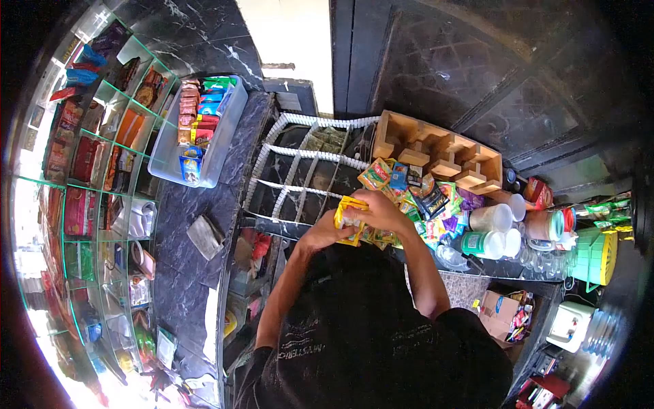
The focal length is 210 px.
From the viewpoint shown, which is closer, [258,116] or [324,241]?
[324,241]

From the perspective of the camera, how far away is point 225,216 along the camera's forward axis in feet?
1.676

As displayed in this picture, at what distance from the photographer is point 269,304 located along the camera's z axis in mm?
403

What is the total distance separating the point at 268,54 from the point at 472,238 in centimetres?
84.6

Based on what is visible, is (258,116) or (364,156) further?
(364,156)

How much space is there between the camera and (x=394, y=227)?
0.423 meters

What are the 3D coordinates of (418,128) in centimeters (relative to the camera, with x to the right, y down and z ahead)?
(26.9, -22.6, 56.2)

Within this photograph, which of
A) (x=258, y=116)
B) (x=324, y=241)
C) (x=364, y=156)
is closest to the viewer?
(x=324, y=241)

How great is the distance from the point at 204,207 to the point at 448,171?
0.736m

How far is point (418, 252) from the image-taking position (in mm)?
396

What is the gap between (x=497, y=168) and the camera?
21.46 inches

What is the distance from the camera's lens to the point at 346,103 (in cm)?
59.7

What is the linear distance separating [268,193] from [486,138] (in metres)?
0.793

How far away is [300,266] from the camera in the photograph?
44.6 cm

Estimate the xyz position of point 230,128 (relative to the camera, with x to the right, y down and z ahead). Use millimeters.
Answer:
(-271, -205, 504)

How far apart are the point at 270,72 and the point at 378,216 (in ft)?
1.525

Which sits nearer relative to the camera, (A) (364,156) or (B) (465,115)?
(B) (465,115)

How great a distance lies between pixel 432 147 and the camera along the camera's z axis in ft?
2.242

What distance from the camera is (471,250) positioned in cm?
58.6

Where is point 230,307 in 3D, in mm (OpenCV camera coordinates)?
(-546, 576, 965)

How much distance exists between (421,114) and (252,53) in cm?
56.0

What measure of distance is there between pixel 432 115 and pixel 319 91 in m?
0.394

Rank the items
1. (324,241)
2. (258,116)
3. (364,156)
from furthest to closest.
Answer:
(364,156)
(258,116)
(324,241)
